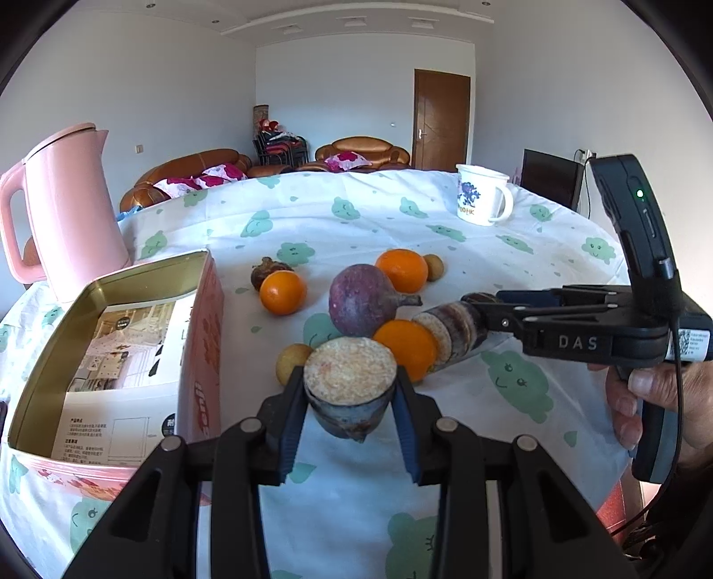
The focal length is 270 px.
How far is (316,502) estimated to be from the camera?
0.101 meters

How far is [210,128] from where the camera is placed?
8.805ft

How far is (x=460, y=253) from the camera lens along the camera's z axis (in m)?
0.312

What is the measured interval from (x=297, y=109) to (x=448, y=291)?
180.98 inches

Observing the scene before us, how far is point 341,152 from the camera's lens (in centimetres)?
330.9

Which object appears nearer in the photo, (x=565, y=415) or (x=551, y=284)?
(x=565, y=415)

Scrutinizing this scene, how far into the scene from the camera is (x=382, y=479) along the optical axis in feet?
0.364

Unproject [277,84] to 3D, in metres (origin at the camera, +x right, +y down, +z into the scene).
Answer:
(-1.168, -3.604, 3.262)

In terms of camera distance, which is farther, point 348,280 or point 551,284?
point 551,284

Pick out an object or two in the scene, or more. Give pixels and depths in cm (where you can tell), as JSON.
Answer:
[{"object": "orange", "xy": [408, 348], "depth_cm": 14.9}, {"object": "white mug", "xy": [481, 196], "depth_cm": 38.9}, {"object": "tabletop", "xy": [446, 231], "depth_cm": 36.5}, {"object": "dark wrinkled fruit", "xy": [268, 268]}, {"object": "pink kettle", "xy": [67, 209]}, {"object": "open pink tin", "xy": [112, 356]}]

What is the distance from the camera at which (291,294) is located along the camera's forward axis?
0.674ft

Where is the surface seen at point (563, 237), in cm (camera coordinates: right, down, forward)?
(37.2, -11.7, 35.2)

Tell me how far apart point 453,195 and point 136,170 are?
2888 millimetres

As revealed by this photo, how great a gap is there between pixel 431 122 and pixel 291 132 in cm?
220.3

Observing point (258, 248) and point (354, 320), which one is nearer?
point (354, 320)

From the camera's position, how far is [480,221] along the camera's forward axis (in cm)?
41.7

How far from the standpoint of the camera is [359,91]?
322.5cm

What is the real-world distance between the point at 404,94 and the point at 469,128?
1.130m
